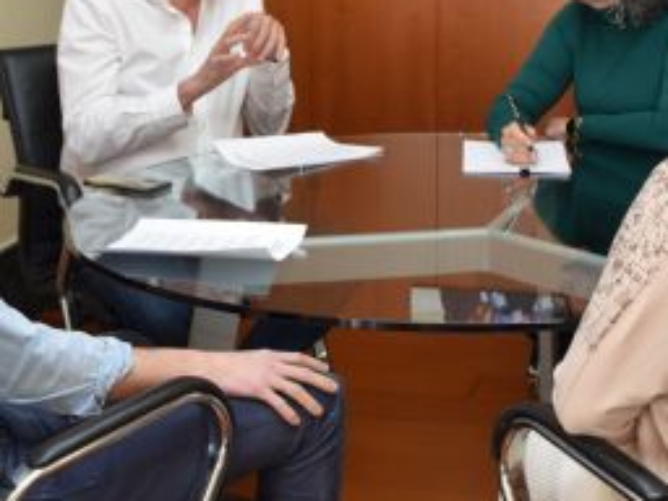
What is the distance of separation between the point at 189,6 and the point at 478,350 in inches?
49.9

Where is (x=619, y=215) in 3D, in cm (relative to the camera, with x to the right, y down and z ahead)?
(51, -6, 251)

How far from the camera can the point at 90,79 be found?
10.7 ft

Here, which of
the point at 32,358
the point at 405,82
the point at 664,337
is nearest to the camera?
the point at 664,337

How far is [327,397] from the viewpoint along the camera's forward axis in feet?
6.94

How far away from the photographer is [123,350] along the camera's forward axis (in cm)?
197

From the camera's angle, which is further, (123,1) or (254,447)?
(123,1)

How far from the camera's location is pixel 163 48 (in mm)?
3387

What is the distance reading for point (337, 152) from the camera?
3.07 m

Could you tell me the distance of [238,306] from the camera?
6.76ft

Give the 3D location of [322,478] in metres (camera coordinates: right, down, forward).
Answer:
(-0.02, 0.34, 2.13)

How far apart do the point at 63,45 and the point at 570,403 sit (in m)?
2.00

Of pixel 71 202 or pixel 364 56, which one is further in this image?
pixel 364 56

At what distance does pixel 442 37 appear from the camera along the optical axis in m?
4.14

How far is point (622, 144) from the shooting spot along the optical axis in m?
3.02

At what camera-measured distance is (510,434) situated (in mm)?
1802

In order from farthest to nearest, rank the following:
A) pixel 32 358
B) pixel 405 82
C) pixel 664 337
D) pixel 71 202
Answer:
pixel 405 82 → pixel 71 202 → pixel 32 358 → pixel 664 337

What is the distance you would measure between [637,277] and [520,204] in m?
1.06

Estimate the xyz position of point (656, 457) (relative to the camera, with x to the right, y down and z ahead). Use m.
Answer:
(0.38, 0.24, 1.66)

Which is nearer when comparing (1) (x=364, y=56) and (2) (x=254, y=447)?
(2) (x=254, y=447)

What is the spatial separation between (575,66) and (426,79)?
0.92 metres

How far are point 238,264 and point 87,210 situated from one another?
1.60 ft

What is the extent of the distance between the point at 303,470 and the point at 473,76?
2.24 metres
